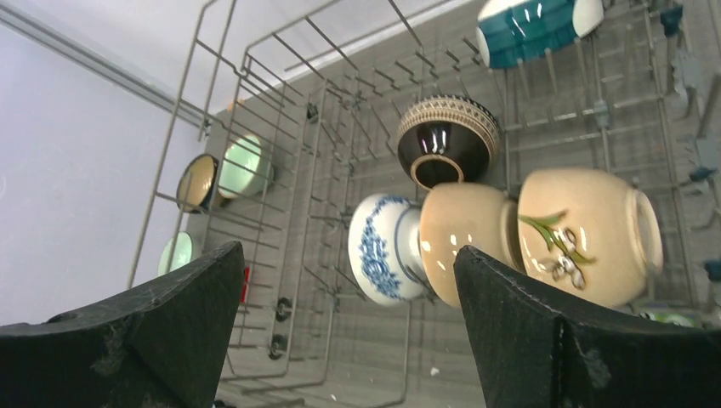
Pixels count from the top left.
**Question:** Does reaching the blue-and-white bowl seen at x=383, y=251 mean moving the hand left or right?
**Answer:** Right.

**Question:** Tell me how far into the scene the dark brown bowl seen at x=449, y=129 sits, measured from the camera.
**Answer:** Around 35.4 cm.

**Question:** Measure the sideways offset of the dark brown bowl seen at x=449, y=129 from the jaws.
**Answer:** Right by 9.4 cm.

**Question:** Distance from the end of the fingers to the cream bowl seen at x=589, y=233, please.
**Answer:** Around 17.6 cm.

